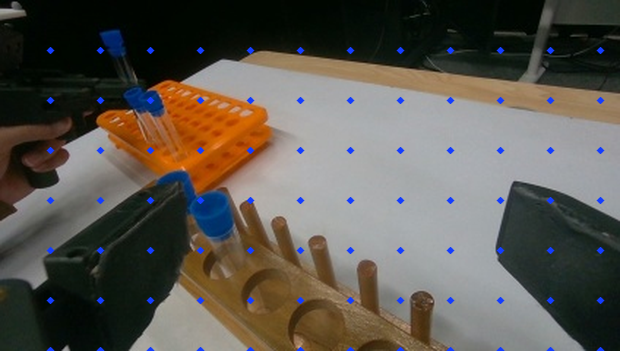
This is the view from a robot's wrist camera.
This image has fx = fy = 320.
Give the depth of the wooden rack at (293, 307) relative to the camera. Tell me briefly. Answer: Roughly 136 mm from the viewpoint.
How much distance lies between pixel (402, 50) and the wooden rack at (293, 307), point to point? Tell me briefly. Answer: I'd say 1752 mm.
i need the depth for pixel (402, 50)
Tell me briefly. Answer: 1659 mm from the camera.
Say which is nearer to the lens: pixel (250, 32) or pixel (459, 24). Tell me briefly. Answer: I'd say pixel (250, 32).
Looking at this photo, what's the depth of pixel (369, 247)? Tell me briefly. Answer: About 251 mm.
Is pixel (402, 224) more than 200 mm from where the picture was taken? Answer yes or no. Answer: yes
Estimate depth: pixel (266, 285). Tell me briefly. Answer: Roughly 158 mm from the viewpoint.
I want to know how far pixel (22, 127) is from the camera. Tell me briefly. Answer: 271 mm or so.
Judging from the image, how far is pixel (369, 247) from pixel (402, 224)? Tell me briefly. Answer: It comes to 36 mm.
